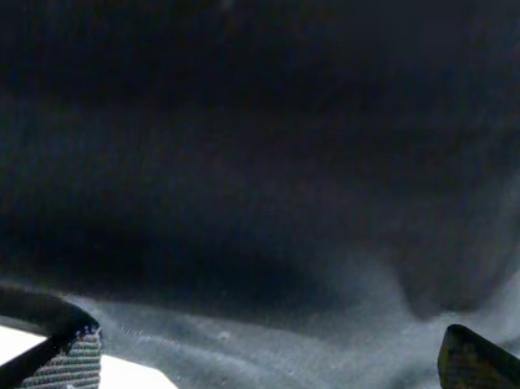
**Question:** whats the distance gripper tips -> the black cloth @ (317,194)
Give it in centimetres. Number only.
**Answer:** 4.3

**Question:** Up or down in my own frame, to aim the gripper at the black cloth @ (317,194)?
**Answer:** up

